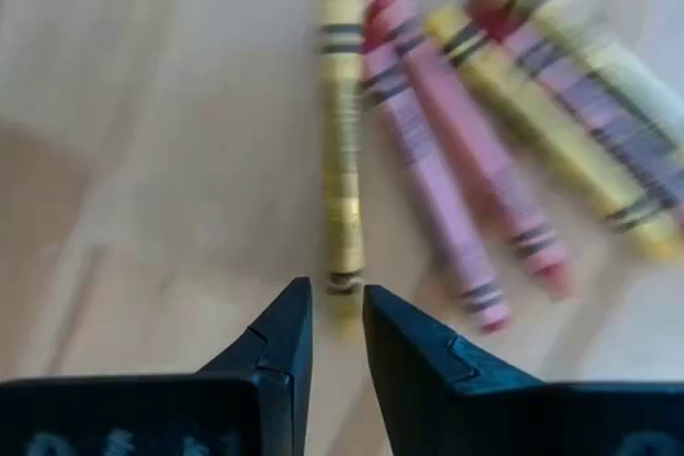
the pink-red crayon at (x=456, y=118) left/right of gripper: right
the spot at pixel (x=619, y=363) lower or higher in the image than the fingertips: lower
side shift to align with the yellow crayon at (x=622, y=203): 0.069 meters to the right
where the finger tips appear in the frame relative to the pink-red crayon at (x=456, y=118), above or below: below
